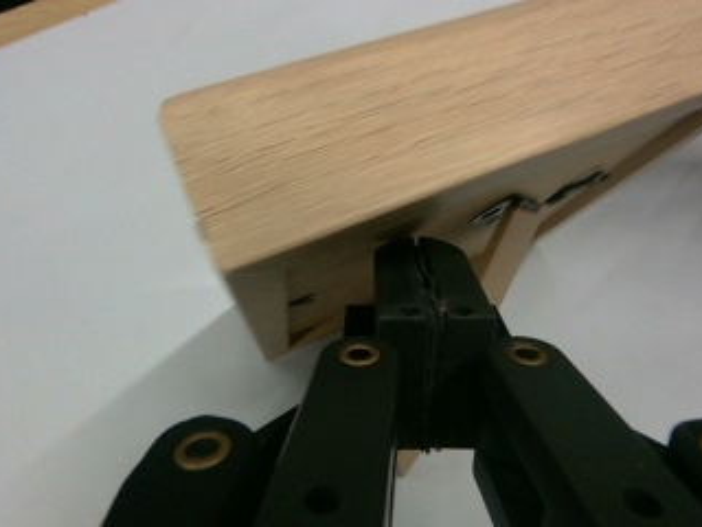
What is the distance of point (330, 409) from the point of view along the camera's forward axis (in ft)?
0.201

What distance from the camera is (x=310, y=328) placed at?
0.164 m

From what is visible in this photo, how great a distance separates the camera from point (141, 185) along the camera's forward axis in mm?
234

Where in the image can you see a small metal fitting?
[503,207]

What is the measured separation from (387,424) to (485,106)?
0.054 m

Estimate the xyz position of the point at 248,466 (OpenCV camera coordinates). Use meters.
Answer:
(-0.012, 0.025, 0.058)

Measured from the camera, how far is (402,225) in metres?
0.086

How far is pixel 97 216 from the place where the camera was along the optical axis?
22.3 centimetres

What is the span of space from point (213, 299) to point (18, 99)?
19.4 cm

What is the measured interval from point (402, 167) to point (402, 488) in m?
0.108

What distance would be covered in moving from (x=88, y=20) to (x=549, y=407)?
384 mm

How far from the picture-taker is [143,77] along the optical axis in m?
0.287

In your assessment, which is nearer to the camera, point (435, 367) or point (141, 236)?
point (435, 367)

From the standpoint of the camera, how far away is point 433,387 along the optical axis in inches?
3.11

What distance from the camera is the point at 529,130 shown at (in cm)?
7.9

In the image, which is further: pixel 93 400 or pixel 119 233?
pixel 119 233

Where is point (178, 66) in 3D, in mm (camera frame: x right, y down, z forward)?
(-104, -119, 292)

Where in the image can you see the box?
(477,121)

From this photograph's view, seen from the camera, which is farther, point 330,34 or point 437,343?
point 330,34
